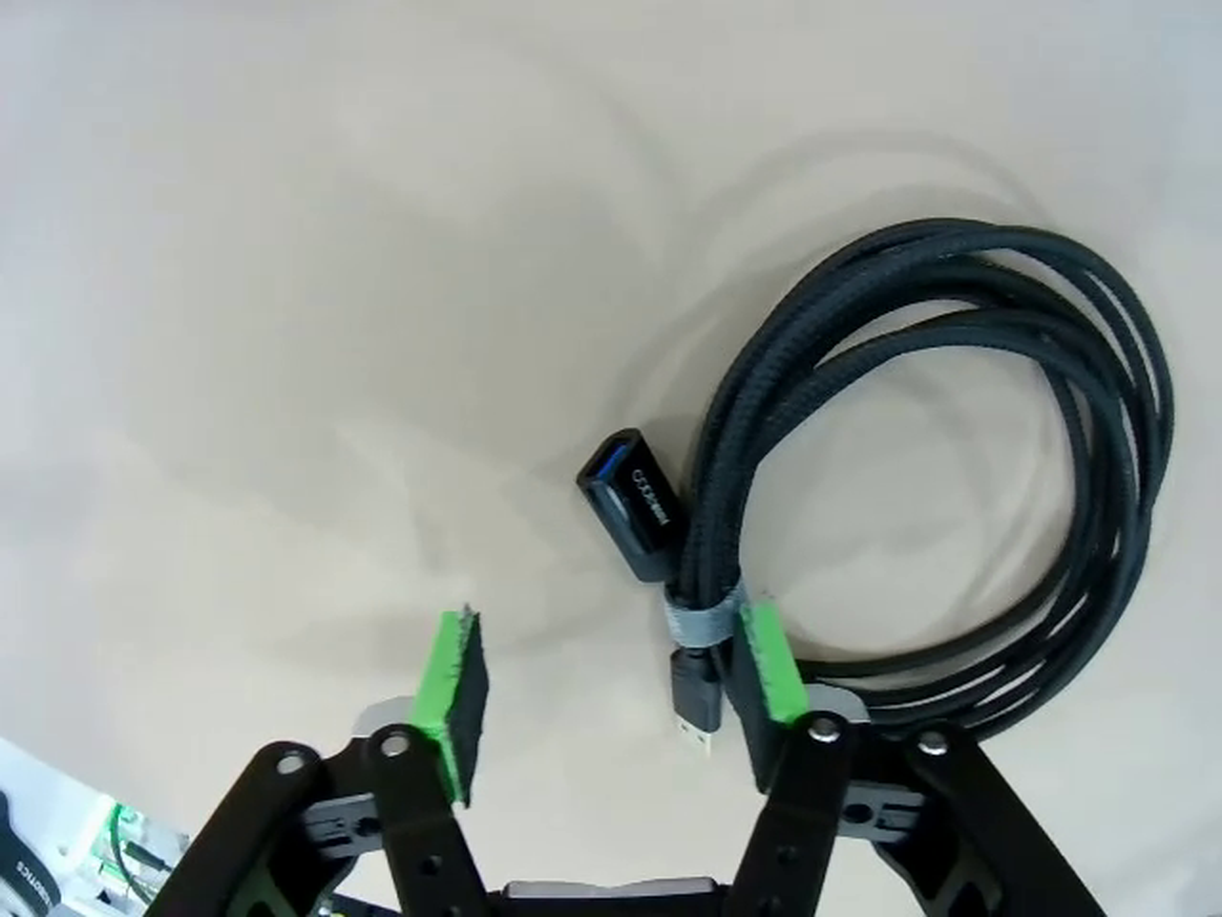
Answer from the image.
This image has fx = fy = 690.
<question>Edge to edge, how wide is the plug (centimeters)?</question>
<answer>1.6 centimeters.</answer>
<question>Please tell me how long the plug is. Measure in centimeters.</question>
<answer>3.1 centimeters.</answer>
